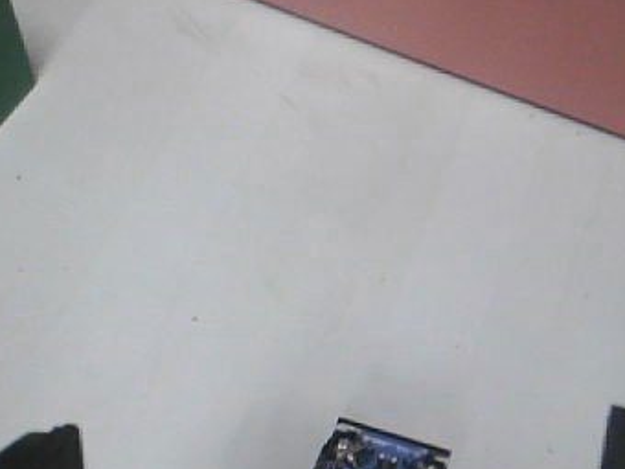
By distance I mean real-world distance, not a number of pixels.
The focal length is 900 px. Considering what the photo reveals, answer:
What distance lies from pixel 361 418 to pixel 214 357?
51 millimetres

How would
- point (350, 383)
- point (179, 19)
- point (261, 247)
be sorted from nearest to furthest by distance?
point (350, 383)
point (261, 247)
point (179, 19)

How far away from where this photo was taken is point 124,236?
0.31 metres

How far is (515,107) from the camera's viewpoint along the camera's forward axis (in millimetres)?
347

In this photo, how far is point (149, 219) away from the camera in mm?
315

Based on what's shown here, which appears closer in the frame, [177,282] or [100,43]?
[177,282]

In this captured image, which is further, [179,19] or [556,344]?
[179,19]

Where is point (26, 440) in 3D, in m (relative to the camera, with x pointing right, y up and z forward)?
(-0.034, -0.024, 0.106)

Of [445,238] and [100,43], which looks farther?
[100,43]

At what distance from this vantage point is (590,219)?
32.1cm

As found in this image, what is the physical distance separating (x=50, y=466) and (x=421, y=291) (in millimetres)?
213

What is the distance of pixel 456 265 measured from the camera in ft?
1.01

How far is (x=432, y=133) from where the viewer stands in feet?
1.12

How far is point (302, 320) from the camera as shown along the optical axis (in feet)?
0.97

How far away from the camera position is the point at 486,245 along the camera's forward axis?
31.4cm

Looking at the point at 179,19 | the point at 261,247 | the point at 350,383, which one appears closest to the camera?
the point at 350,383

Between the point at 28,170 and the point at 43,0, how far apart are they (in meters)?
0.08

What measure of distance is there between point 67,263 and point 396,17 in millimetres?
149

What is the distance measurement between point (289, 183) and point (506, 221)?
7.9 centimetres

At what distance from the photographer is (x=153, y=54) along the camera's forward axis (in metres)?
0.36

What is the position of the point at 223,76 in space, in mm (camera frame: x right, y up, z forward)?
(-34, 61, 352)

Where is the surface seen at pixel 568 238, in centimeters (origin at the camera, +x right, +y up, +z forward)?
(9.1, -0.1, 31.6)

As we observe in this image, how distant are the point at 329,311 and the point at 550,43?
0.403 feet
